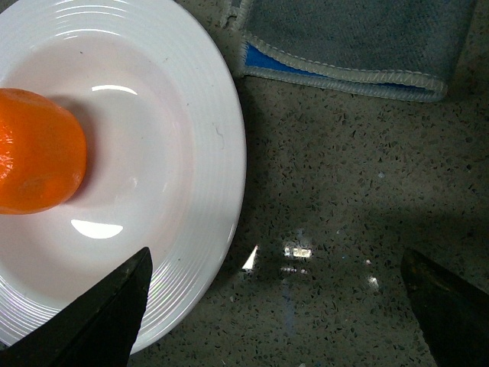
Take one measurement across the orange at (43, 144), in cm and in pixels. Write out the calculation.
True size: about 6.7 cm
Edges: (43, 96), (43, 210)
Size in pixels = 210 - 96 = 114 px
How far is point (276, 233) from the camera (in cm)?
17.5
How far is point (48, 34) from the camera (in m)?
0.186
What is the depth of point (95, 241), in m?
0.195
